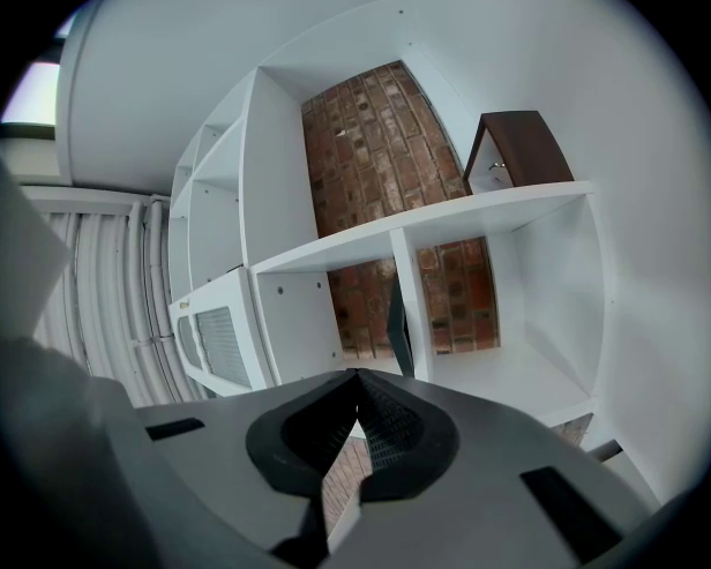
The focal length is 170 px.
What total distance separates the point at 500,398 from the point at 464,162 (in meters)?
0.476

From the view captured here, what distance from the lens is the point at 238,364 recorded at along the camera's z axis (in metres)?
0.309

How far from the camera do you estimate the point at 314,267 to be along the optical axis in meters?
0.347

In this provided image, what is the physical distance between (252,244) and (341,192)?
36.0 centimetres

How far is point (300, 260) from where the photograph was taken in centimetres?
25.3

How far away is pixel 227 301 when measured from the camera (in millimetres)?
287

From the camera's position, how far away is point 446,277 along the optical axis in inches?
17.00

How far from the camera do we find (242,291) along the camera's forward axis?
0.876 ft

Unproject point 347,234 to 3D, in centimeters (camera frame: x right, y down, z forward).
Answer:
(-0.9, -5.9, 20.0)

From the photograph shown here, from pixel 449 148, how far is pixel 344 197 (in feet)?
1.168

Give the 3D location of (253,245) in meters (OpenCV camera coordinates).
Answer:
(-0.189, -0.072, 0.292)

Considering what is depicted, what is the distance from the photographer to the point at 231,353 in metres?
0.317

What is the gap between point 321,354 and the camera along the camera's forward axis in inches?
15.46

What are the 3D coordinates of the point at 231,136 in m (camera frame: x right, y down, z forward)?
(-0.337, -0.398, 0.323)

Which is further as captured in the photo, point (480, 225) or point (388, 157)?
point (388, 157)

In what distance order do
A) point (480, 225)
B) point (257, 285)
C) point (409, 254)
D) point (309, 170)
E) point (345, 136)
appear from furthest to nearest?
point (309, 170) > point (345, 136) > point (257, 285) > point (480, 225) > point (409, 254)

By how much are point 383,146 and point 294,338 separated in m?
0.601

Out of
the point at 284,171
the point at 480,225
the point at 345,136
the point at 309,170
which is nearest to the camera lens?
the point at 480,225

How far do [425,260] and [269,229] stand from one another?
39.0cm

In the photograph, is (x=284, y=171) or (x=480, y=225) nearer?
(x=480, y=225)

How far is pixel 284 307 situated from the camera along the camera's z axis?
0.319 meters

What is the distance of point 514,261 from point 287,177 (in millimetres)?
586

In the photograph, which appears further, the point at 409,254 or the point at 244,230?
the point at 244,230
